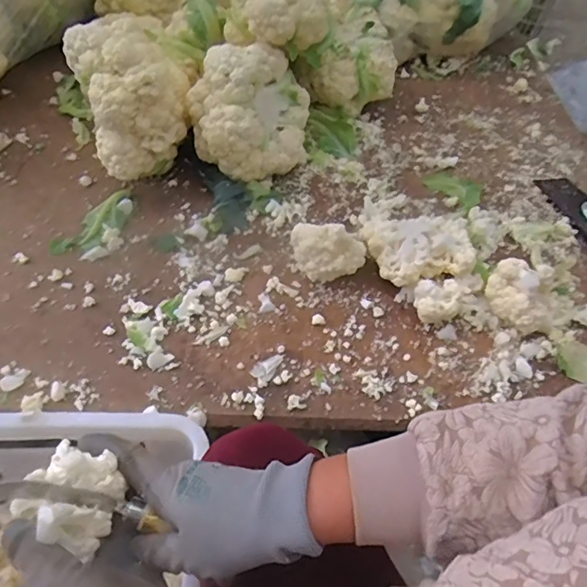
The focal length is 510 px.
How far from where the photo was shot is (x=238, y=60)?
0.62 m

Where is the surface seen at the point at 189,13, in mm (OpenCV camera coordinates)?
(-145, -389, 714)

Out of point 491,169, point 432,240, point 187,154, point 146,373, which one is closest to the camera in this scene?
point 146,373

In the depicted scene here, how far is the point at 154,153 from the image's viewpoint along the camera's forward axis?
670 millimetres

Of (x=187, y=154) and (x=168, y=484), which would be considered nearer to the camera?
(x=168, y=484)

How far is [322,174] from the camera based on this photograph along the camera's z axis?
2.545ft

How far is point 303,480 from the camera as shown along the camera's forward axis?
0.32m

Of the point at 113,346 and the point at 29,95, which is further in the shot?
the point at 29,95

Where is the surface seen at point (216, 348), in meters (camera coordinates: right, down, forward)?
(-0.088, 0.062, 0.582)

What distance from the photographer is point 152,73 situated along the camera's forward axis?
607 mm

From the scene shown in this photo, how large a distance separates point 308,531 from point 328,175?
1.882 feet

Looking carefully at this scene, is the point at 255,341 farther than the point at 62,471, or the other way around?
the point at 255,341

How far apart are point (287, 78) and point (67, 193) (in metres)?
0.34

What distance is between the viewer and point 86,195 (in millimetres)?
716

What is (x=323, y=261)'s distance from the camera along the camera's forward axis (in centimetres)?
61.2

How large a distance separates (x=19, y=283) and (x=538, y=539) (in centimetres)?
59.3

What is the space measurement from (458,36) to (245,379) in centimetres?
71.1

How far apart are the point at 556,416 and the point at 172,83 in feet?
1.89

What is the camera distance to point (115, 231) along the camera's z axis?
2.199ft

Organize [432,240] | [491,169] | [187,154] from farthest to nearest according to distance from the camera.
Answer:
[491,169]
[187,154]
[432,240]

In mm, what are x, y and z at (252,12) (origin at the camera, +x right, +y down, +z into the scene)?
(-51, -350, 639)

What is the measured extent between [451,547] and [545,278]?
382mm

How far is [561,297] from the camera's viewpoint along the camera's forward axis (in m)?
0.65
